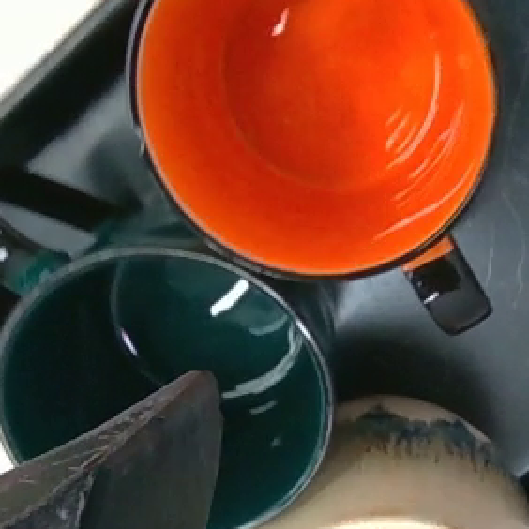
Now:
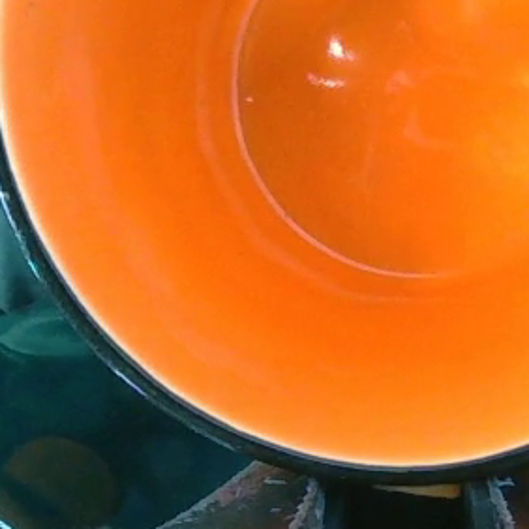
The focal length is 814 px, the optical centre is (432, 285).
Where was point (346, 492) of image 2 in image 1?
on the gripper
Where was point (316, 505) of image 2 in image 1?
on the gripper
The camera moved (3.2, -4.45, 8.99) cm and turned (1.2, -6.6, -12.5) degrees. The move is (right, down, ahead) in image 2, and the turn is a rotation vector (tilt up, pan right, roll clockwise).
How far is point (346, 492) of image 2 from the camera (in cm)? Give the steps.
In image 1: it moves with the camera, so can't triangulate
Depth ≈ 9.5 cm
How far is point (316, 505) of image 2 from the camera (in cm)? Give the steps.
In image 1: it moves with the camera, so can't triangulate
Depth ≈ 8.9 cm
